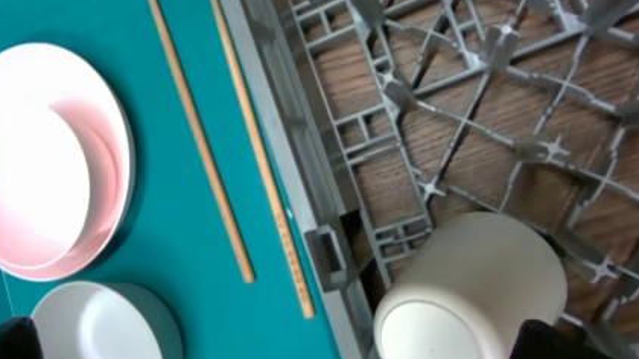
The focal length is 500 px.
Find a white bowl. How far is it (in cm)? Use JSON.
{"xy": [23, 212], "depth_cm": 39.8}
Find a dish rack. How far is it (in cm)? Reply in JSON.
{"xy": [486, 2], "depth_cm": 28.4}
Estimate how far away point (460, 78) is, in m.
0.287
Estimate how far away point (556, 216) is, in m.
0.279
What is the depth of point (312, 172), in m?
0.251
